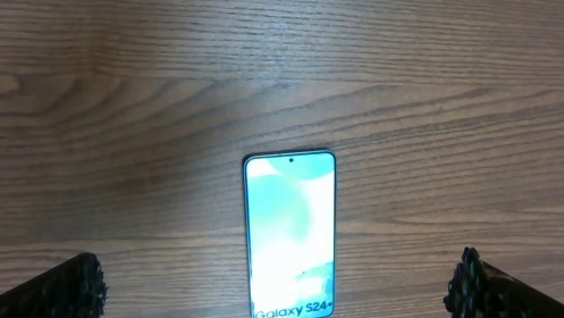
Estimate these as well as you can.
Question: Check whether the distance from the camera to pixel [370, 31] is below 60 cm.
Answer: Yep

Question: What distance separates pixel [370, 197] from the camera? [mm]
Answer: 326 mm

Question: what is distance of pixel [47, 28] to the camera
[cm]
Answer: 24.0 cm

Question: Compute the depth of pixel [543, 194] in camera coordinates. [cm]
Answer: 36.8 cm

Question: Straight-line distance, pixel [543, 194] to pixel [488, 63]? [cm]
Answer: 15.4 cm

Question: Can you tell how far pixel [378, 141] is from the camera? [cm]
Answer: 31.3 cm

